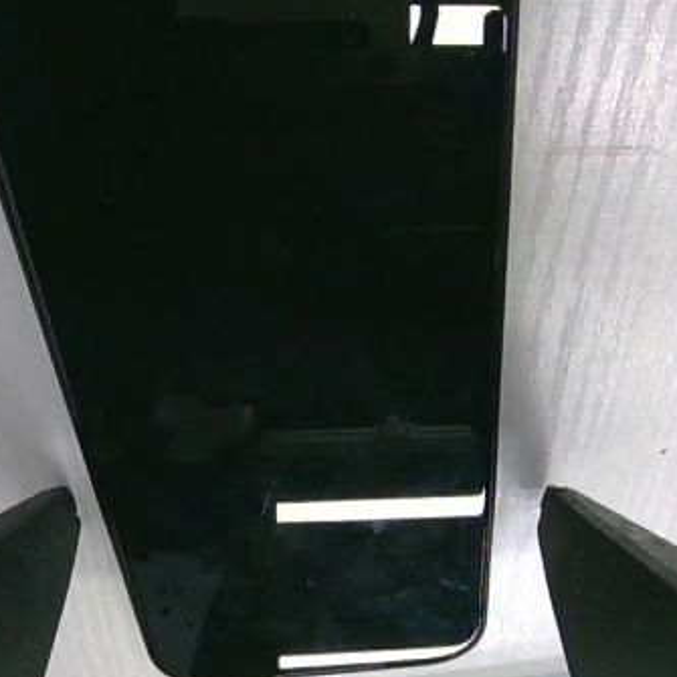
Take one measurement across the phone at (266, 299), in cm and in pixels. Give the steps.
Actual size ≈ 7.3 cm
Endpoints: (35, 299), (502, 299)
Size in pixels = 502 - 35 = 467 px
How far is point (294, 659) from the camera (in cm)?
17.3
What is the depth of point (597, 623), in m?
0.120
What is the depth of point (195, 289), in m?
0.122
